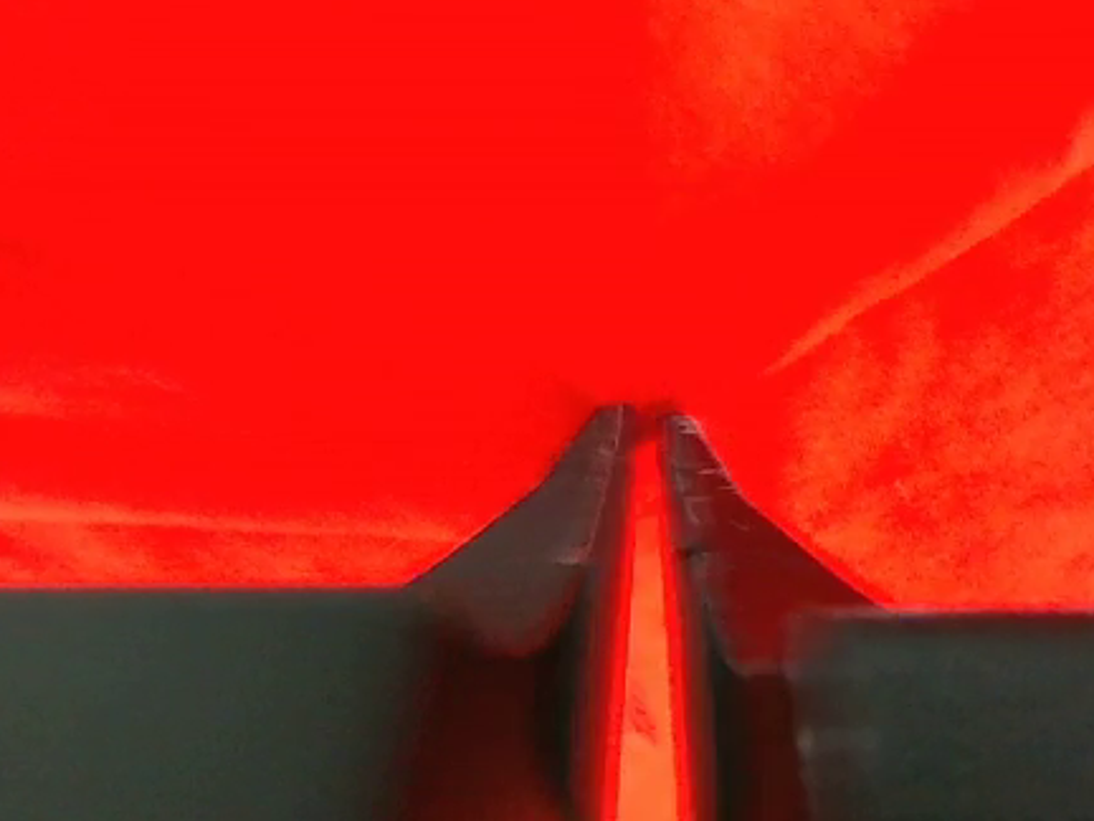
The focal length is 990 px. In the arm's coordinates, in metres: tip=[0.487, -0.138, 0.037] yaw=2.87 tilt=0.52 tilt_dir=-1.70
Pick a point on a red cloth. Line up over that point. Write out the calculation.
Red cloth: pixel (917, 84)
Where the gripper would land: (653, 404)
Offset right in the image ~ 0.036 m
Offset up in the image ~ 0.052 m
Image right, in the arm's axes = (cos(yaw), sin(yaw)) = (cos(2.87), sin(2.87)) = (-0.963, 0.268)
Image up, in the arm's axes = (-sin(yaw), cos(yaw)) = (-0.268, -0.963)
Move = offset right * image right + offset up * image up = 0.036 * (-0.963, 0.268) + 0.052 * (-0.268, -0.963) = (-0.049, -0.040) m
Goal = tip + move = (0.487, -0.138) + (-0.049, -0.040) = (0.438, -0.178) m
Distance to move = sqrt((-0.049)**2 + (-0.040)**2) = 0.063 m
Already lined up (within 0.02 m)? 0.063 >= 0.02, so no
